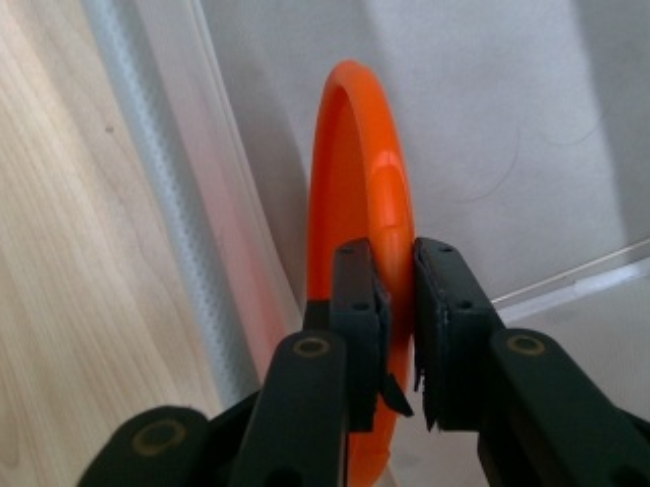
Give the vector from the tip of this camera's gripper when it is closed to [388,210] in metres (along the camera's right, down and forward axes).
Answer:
(-0.001, -0.015, -0.006)

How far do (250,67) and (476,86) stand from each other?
0.130 m

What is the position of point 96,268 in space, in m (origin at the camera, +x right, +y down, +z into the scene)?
(-0.127, 0.014, 0.256)

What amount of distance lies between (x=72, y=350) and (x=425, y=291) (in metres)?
0.245

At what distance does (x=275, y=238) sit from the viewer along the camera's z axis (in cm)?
26.1

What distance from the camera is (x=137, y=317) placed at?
261mm

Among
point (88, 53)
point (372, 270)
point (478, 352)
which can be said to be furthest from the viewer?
point (88, 53)

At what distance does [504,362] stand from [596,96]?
0.261m

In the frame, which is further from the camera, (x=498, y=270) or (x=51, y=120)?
(x=498, y=270)

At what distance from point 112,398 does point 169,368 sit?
0.038 metres

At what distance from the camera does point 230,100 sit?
0.247 m

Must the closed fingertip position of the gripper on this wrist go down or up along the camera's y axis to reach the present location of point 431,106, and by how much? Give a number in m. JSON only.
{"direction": "up", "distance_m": 0.087}

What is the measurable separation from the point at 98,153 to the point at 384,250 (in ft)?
0.670

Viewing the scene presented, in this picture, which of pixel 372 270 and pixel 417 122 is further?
pixel 417 122

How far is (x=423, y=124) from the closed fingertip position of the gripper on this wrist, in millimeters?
168

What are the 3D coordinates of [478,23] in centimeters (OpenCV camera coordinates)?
(8.9, -12.8, 24.8)

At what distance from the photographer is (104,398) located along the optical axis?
0.878 feet

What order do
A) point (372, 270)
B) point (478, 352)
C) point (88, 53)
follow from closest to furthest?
point (478, 352), point (372, 270), point (88, 53)

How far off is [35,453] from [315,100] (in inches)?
10.36

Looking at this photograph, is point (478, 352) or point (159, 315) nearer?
point (478, 352)

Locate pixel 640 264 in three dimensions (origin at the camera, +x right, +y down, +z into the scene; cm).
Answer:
(20.8, 1.4, 27.4)

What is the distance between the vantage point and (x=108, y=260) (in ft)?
0.839

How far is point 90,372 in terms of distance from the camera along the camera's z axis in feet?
0.868

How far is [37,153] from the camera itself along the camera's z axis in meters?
0.245

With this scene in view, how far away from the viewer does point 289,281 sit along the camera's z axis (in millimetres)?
266

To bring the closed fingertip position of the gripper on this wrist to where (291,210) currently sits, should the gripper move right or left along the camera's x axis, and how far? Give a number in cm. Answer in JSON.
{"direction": "left", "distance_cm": 3.6}

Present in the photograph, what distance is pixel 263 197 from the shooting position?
25.7 centimetres
